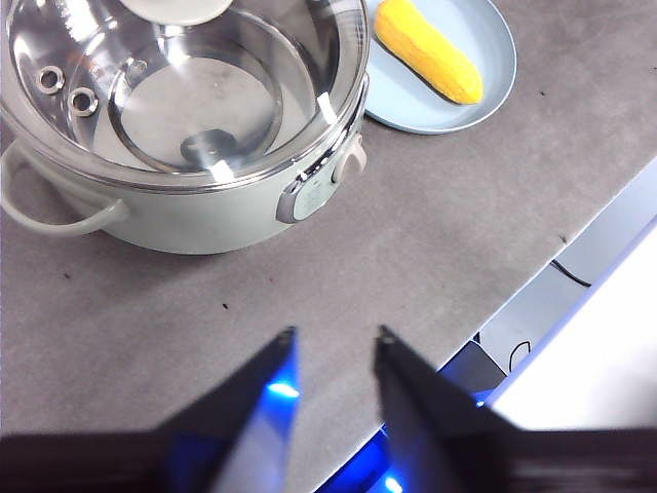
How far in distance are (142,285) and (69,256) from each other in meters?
0.062

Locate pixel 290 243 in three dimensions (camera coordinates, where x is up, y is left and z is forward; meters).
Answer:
(0.003, 0.040, 0.398)

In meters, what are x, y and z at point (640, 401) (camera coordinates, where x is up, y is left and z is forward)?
(-0.125, -0.246, 0.378)

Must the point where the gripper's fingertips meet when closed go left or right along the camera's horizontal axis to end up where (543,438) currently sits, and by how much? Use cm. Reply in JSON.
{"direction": "right", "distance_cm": 2.5}

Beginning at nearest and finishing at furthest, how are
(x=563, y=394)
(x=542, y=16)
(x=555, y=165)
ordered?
(x=563, y=394), (x=555, y=165), (x=542, y=16)

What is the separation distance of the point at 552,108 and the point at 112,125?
415 millimetres

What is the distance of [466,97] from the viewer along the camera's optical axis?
1.471 feet

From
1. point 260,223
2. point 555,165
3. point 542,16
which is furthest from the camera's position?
point 542,16

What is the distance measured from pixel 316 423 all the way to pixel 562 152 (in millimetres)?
349

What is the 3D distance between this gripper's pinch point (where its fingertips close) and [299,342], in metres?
0.250

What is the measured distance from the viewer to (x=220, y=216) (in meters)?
0.294

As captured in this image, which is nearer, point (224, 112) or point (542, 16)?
point (224, 112)

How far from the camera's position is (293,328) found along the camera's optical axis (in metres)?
0.378

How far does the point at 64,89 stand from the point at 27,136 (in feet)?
0.277

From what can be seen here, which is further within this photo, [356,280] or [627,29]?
[627,29]

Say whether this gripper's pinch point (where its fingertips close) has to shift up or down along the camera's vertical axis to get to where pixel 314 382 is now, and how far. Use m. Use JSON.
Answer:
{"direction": "down", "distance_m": 0.080}

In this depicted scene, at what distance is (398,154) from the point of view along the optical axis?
0.438 meters

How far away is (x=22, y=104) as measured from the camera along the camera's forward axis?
26.4cm

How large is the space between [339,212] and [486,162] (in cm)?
15.4

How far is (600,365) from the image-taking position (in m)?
0.379

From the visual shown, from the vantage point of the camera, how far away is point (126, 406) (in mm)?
345

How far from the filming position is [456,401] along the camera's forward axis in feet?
0.290

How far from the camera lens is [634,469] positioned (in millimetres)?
52

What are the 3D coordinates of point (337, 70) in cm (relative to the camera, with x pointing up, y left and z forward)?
(11.9, -0.1, 31.3)

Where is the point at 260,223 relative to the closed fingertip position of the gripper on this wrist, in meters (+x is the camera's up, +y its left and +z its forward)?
(0.043, 0.053, 0.190)

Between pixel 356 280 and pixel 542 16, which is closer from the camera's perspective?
pixel 356 280

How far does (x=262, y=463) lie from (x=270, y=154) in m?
0.210
